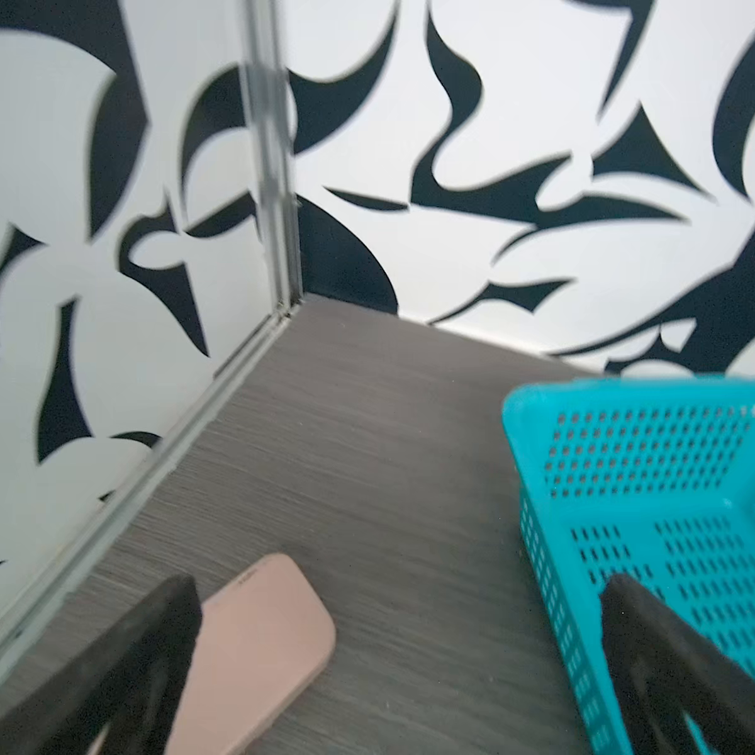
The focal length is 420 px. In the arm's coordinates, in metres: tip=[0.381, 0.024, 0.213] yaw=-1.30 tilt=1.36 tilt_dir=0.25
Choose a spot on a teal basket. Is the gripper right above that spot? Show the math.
Teal basket: at (728, 489)
Where the gripper would land: below the image
Error right in the image ≈ 0.299 m
Error up in the image ≈ 0.166 m
Image right, in the arm's axes = (cos(yaw), sin(yaw)) = (cos(-1.30), sin(-1.30)) = (0.267, -0.964)
Image up, in the arm's axes = (-sin(yaw), cos(yaw)) = (0.964, 0.267)
Move = error right × image right + error up × image up = 0.299 × (0.267, -0.964) + 0.166 × (0.964, 0.267) = (0.240, -0.244) m
New position = tip + move = (0.381, 0.024) + (0.240, -0.244) = (0.621, -0.220) m
Distance to move = √(0.240² + (-0.244)²) = 0.342 m
Lined up (within 0.02 m)? 0.342 ≥ 0.02, so no
